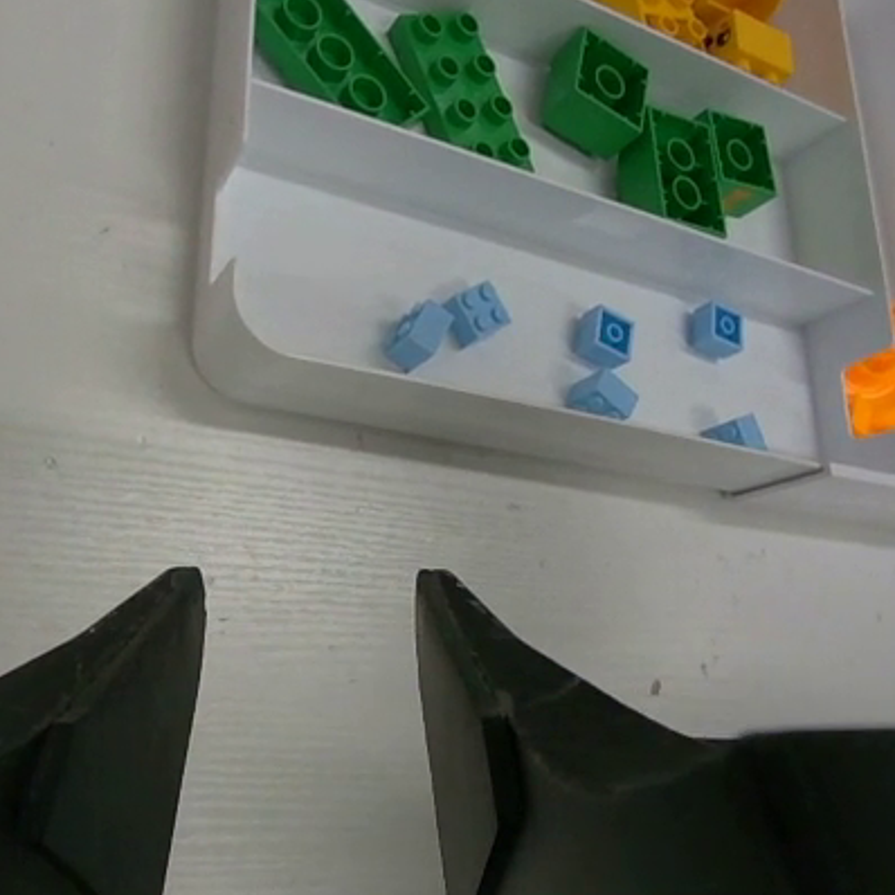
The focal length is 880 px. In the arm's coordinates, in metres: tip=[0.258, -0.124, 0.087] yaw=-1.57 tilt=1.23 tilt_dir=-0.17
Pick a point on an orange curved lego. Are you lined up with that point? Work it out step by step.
Orange curved lego: pixel (887, 383)
Spot straight below the gripper: (187, 645)
Error right in the picture: about 0.284 m
Error up in the picture: about 0.120 m
Picture right, in the arm's axes = (cos(yaw), sin(yaw)) = (cos(-1.57), sin(-1.57)) = (0.001, -1.000)
Picture up, in the arm's axes = (-sin(yaw), cos(yaw)) = (1.000, 0.001)
Move = error right * picture right + error up * picture up = 0.284 * (0.001, -1.000) + 0.120 * (1.000, 0.001) = (0.120, -0.284) m
Target = tip + move = (0.258, -0.124) + (0.120, -0.284) = (0.378, -0.408) m
Distance to move = sqrt(0.120^2 + (-0.284)^2) = 0.308 m
Lined up (within 0.02 m)? 0.308 >= 0.02, so no
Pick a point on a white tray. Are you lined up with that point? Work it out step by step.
White tray: pixel (347, 219)
Spot straight below the gripper: (187, 645)
Error right in the picture: about 0.041 m
Error up in the picture: about 0.133 m
Picture right, in the arm's axes = (cos(yaw), sin(yaw)) = (cos(-1.57), sin(-1.57)) = (0.001, -1.000)
Picture up, in the arm's axes = (-sin(yaw), cos(yaw)) = (1.000, 0.001)
Move = error right * picture right + error up * picture up = 0.041 * (0.001, -1.000) + 0.133 * (1.000, 0.001) = (0.133, -0.041) m
Target = tip + move = (0.258, -0.124) + (0.133, -0.041) = (0.391, -0.165) m
Distance to move = sqrt(0.133^2 + (-0.041)^2) = 0.139 m
Lined up (within 0.02 m)? 0.139 >= 0.02, so no
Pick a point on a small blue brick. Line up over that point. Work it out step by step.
Small blue brick: pixel (603, 394)
Spot straight below the gripper: (187, 645)
Error right in the picture: about 0.127 m
Error up in the picture: about 0.085 m
Picture right, in the arm's axes = (cos(yaw), sin(yaw)) = (cos(-1.57), sin(-1.57)) = (0.001, -1.000)
Picture up, in the arm's axes = (-sin(yaw), cos(yaw)) = (1.000, 0.001)
Move = error right * picture right + error up * picture up = 0.127 * (0.001, -1.000) + 0.085 * (1.000, 0.001) = (0.085, -0.127) m
Target = tip + move = (0.258, -0.124) + (0.085, -0.127) = (0.343, -0.251) m
Distance to move = sqrt(0.085^2 + (-0.127)^2) = 0.153 m
Lined up before the move (within 0.02 m)? 0.153 >= 0.02, so no
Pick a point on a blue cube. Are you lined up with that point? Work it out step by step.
Blue cube: pixel (603, 333)
Spot straight below the gripper: (187, 645)
Error right in the picture: about 0.136 m
Error up in the picture: about 0.111 m
Picture right, in the arm's axes = (cos(yaw), sin(yaw)) = (cos(-1.57), sin(-1.57)) = (0.001, -1.000)
Picture up, in the arm's axes = (-sin(yaw), cos(yaw)) = (1.000, 0.001)
Move = error right * picture right + error up * picture up = 0.136 * (0.001, -1.000) + 0.111 * (1.000, 0.001) = (0.111, -0.136) m
Target = tip + move = (0.258, -0.124) + (0.111, -0.136) = (0.369, -0.260) m
Distance to move = sqrt(0.111^2 + (-0.136)^2) = 0.176 m
Lined up (within 0.02 m)? 0.176 >= 0.02, so no
